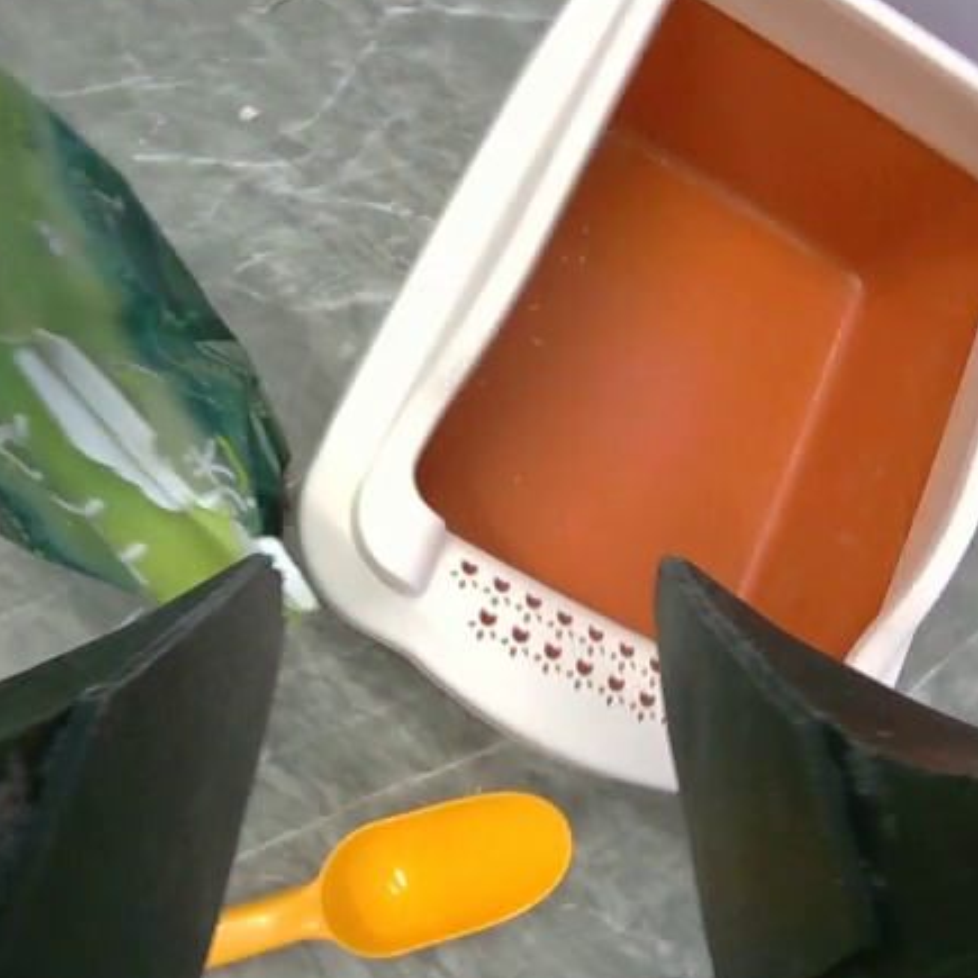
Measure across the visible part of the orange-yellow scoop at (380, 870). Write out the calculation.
Actual span: about 5.8 cm
Endpoints: (367, 826), (404, 951)
Span in pixels = sqrt((404 - 367)^2 + (951 - 826)^2) = 130 px
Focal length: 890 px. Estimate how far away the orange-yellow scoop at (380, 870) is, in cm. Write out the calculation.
Depth = focal length * actual span / span in pixels = 890 * 5.8 / 130 = 39.7 cm
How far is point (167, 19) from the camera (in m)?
0.502
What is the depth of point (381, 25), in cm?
53.3
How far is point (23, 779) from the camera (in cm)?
6.9
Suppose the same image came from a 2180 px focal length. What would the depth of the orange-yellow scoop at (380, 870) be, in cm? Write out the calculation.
Depth = focal length * actual span / span in pixels = 2180 * 5.8 / 130 = 97.3 cm
